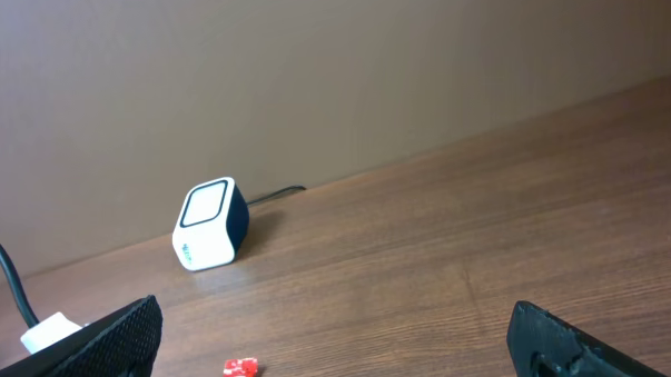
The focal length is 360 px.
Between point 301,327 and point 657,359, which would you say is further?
point 301,327

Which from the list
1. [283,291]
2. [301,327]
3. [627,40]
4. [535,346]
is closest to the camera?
[535,346]

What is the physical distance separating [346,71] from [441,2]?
166 mm

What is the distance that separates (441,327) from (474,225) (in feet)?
0.47

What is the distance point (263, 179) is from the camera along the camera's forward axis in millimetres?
647

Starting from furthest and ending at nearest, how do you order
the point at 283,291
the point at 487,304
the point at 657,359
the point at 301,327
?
the point at 283,291 > the point at 301,327 > the point at 487,304 > the point at 657,359

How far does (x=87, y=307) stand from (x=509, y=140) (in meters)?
0.69

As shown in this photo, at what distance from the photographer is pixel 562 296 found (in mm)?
289

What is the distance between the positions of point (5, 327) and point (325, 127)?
2.027ft

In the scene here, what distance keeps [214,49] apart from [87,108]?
242 millimetres

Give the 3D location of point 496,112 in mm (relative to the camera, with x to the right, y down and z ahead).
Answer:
(264, -124, 587)

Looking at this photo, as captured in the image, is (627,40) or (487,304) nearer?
(487,304)

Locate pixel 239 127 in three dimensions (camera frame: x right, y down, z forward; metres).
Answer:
(-0.160, -0.102, 0.601)

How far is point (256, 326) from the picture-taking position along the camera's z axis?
38.3 cm

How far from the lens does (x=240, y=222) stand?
21.49 inches

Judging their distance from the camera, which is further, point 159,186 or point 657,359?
point 159,186

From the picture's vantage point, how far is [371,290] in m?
0.37

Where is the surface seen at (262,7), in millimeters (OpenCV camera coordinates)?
(-106, -263, 517)

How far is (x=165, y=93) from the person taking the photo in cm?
57.6

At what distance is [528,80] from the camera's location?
0.56 metres

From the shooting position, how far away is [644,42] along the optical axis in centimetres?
53.5

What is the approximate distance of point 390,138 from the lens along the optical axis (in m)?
0.61

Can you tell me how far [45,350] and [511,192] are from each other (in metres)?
0.45
